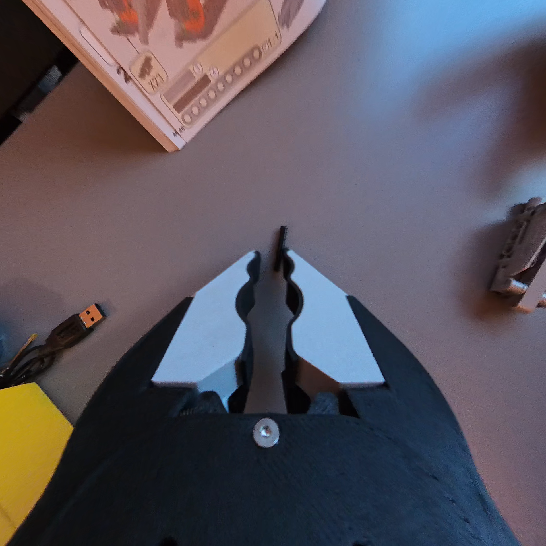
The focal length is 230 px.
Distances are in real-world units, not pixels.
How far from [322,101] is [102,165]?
0.17 meters

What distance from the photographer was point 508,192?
147mm

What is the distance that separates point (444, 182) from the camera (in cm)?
15.2

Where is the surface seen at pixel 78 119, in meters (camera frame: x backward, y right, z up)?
(-0.182, -0.155, 0.122)

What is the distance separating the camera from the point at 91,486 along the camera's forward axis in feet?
0.14

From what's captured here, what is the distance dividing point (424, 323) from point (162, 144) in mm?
217

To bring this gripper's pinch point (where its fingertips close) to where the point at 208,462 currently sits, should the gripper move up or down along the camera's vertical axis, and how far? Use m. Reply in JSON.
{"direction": "down", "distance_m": 0.052}

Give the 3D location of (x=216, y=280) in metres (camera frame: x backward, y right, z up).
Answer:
(-0.105, -0.026, -0.003)

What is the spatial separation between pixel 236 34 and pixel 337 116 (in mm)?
82

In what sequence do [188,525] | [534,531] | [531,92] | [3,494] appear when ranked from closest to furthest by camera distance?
1. [188,525]
2. [3,494]
3. [534,531]
4. [531,92]

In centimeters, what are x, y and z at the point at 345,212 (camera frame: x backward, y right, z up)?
(-15.6, 4.9, 4.1)

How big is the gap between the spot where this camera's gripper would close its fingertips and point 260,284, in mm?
24

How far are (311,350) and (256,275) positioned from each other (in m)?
0.06

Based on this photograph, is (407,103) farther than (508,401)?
Yes

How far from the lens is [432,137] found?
0.511 ft

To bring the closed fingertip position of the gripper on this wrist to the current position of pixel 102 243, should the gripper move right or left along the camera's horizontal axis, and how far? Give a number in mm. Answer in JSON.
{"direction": "left", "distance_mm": 125}

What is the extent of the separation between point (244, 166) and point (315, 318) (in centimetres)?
13.0

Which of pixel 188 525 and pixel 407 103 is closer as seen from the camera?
pixel 188 525

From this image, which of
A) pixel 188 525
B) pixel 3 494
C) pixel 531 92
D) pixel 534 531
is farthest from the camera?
pixel 531 92

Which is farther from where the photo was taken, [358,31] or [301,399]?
[358,31]

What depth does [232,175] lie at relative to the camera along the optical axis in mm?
166

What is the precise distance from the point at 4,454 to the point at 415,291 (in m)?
0.24

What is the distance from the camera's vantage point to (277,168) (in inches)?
6.44

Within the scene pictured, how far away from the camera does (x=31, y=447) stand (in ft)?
0.42

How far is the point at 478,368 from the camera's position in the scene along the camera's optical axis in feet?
0.45

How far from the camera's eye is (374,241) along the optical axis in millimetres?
152

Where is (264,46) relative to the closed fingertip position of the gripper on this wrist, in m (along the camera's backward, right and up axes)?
(-0.004, -0.005, 0.141)
